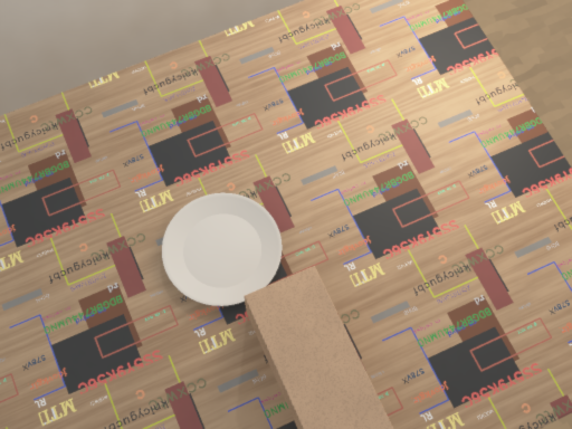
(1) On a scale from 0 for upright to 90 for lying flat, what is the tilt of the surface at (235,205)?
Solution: approx. 70 degrees
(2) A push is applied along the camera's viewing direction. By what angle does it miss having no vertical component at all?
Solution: approx. 68 degrees
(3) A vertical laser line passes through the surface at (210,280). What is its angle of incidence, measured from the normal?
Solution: approx. 2 degrees
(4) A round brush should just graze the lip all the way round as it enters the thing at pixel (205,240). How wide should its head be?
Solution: approx. 160 mm
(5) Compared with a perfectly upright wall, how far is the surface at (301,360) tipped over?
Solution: approx. 90 degrees
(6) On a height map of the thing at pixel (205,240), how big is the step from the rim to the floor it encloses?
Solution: approx. 10 mm
